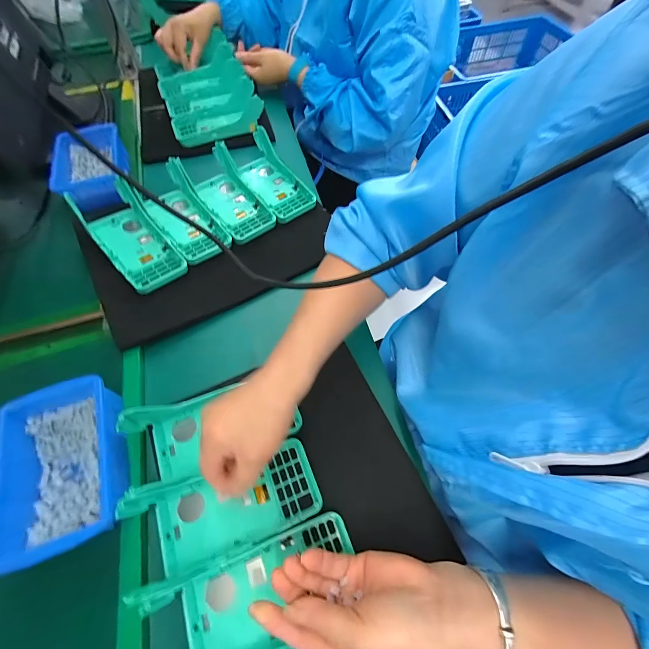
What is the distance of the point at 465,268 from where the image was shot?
0.830 feet

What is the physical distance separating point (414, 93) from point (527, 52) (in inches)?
66.90

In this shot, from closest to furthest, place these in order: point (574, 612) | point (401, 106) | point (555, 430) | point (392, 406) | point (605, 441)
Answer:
point (605, 441)
point (555, 430)
point (574, 612)
point (392, 406)
point (401, 106)

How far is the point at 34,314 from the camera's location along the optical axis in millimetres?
448

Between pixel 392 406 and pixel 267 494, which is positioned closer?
pixel 267 494

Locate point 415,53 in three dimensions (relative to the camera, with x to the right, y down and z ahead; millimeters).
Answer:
(162, -480, 567)

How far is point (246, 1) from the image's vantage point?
0.731 m

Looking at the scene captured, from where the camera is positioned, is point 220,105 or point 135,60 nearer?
point 220,105

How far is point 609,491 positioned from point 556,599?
0.479ft

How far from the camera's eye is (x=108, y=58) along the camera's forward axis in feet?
2.592

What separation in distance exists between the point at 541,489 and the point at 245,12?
1.015m

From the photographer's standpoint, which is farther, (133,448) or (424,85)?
(424,85)

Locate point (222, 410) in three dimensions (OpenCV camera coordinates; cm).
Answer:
(-8.5, 7.1, 26.7)

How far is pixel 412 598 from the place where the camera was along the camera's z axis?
9.01 inches

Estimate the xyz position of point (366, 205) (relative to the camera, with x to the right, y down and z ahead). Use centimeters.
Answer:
(3.9, -11.0, 29.6)

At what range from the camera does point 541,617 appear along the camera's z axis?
22.3 cm

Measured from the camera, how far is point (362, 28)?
0.567 meters

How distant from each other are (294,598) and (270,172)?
23.36 inches

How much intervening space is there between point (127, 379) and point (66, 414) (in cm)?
6.4

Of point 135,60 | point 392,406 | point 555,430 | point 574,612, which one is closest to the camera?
point 555,430

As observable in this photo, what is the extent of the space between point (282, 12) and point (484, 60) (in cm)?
142.4

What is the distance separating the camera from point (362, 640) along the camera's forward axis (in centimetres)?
21.2

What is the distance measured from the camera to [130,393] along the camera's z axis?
1.223 feet
